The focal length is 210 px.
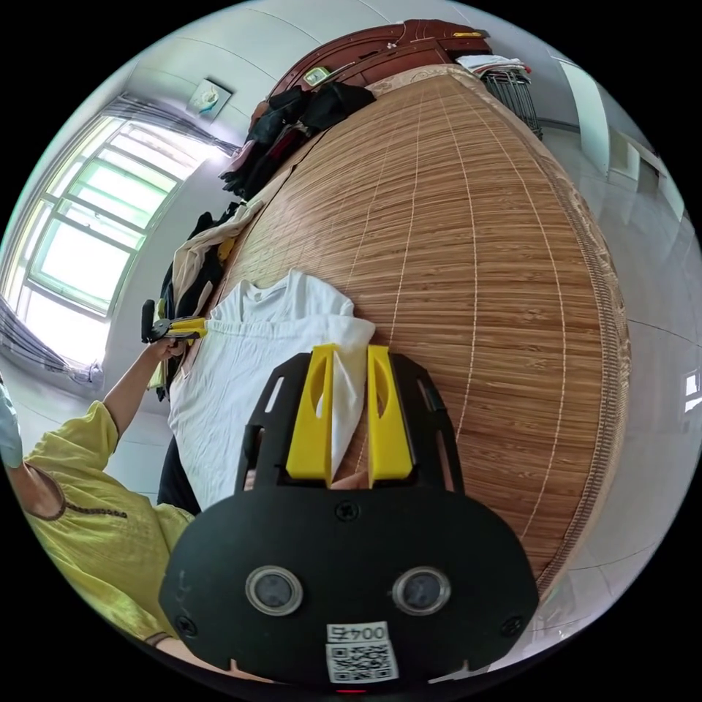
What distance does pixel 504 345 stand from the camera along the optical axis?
111 mm

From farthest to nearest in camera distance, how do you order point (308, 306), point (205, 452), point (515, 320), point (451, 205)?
1. point (205, 452)
2. point (308, 306)
3. point (451, 205)
4. point (515, 320)

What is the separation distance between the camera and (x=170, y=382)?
2.013ft

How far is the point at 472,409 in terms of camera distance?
11.3 cm

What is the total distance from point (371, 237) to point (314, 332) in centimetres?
12.9

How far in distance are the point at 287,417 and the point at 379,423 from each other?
3.5cm

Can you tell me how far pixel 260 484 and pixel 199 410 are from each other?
41.0 cm

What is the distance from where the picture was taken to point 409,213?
0.190m

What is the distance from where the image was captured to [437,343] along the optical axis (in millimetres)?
140

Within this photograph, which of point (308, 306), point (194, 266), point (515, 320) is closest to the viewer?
point (515, 320)

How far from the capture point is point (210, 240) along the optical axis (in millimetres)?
584

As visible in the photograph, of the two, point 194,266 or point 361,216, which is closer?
point 361,216

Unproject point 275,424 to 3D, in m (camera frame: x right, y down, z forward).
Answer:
(-0.030, 0.026, 0.072)

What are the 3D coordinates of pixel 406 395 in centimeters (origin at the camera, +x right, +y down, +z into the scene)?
(2.3, 1.7, 8.4)

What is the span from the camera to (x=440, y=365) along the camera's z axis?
13.5cm

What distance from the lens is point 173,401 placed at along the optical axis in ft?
1.630

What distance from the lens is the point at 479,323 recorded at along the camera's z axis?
0.125 metres

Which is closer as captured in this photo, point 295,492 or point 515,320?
point 295,492

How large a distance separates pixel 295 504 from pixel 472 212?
0.788 ft

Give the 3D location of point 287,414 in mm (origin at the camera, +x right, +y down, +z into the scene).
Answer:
(-26, 23, 76)

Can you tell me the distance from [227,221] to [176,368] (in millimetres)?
607

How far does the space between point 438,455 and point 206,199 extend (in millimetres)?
2413

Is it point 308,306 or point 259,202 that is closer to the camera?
point 308,306
